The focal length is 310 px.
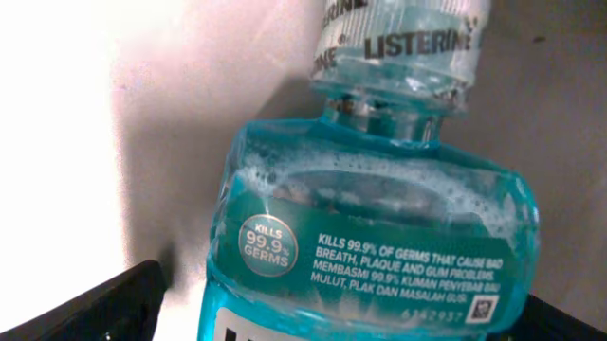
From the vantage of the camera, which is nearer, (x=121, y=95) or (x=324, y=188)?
(x=324, y=188)

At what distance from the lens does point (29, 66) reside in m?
0.090

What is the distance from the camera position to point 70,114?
9.3 cm

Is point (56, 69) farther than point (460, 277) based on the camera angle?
Yes

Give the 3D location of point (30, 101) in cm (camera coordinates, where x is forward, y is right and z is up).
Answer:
(9.2, -8.3, 2.1)

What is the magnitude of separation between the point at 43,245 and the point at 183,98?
6.9cm

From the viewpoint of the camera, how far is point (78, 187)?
9.7 cm

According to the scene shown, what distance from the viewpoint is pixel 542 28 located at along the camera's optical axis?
3.93 inches

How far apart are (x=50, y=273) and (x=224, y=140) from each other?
75mm

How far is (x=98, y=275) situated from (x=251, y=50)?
90 millimetres

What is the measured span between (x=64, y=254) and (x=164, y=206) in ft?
0.127

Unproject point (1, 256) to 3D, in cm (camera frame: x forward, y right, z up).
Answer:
(10.1, -10.1, -2.8)

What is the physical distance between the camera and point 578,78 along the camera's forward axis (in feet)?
0.338

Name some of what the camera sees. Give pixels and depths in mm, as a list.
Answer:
- teal Listerine mouthwash bottle [380, 236]: 58 mm

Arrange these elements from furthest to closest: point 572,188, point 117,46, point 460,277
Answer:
point 572,188 → point 117,46 → point 460,277

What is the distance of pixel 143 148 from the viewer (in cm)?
9.5

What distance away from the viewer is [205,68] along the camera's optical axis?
0.299 ft

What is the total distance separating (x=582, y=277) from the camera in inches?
4.63
